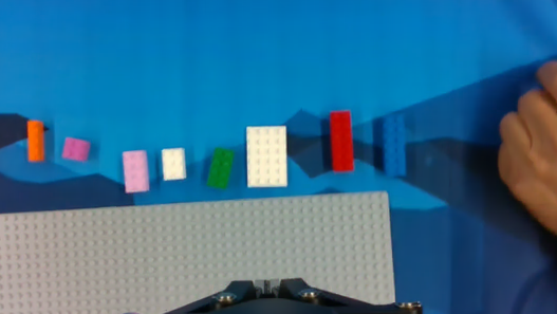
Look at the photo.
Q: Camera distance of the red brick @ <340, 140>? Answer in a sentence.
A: The distance from the camera to the red brick @ <340, 140> is 0.381m.
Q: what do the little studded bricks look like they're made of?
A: hard plastic
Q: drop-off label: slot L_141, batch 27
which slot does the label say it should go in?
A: slot L_141
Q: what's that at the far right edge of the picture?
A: a person's hand
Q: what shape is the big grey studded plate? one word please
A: rectangle
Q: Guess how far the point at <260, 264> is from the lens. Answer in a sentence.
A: The point at <260, 264> appears at a camera distance of 0.389m.
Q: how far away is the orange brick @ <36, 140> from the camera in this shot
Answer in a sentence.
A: The estimated depth of the orange brick @ <36, 140> from the camera is 0.385m.
